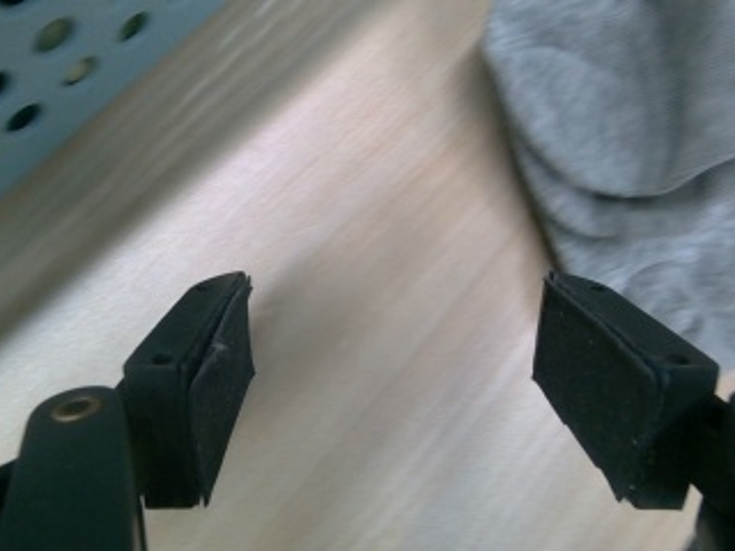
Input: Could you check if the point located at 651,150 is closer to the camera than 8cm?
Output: no
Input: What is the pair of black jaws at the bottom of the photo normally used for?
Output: They are used to grip and hold objects so they can be picked up or moved.
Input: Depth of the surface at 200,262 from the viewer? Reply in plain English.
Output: The surface at 200,262 sits about 12.9cm away.
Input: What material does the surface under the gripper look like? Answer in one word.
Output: Wood
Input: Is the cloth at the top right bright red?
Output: No, it's grey.
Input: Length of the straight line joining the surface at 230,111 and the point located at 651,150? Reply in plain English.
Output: The distance is about 12.9cm.
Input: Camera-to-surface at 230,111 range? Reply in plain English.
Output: It's roughly 13.2cm from the lens.
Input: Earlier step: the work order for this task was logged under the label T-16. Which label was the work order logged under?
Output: T-16
